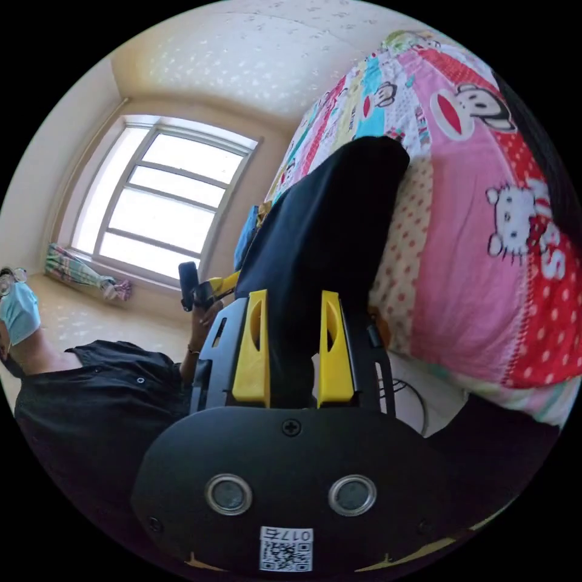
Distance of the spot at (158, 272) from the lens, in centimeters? 143.1 cm
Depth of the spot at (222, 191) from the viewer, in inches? 62.1 in
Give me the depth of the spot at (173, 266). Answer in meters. 1.531 m
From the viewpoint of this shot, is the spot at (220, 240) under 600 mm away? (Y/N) N
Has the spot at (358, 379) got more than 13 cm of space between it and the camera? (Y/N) N
